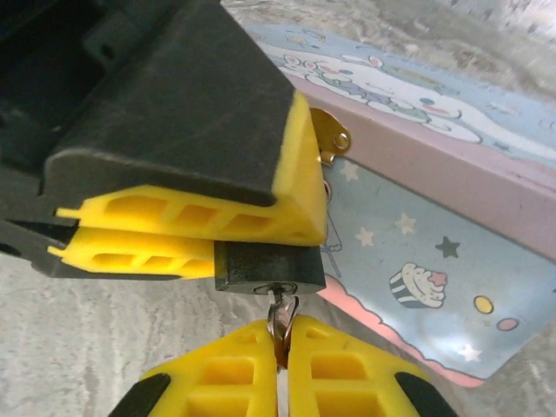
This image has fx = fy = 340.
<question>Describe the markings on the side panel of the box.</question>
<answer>Stars, a cupcake and small ovals</answer>
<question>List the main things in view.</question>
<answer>Decorated box, padlock, key, gripper fingers, grey surface</answer>
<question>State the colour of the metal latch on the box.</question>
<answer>Gold</answer>
<question>What's the straight distance from the padlock near (269, 268) over to the spot at (201, 97)?</question>
<answer>4.3 cm</answer>
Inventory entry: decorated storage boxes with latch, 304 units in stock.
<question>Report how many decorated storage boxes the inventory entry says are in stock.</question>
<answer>The inventory entry lists 304 units in stock.</answer>
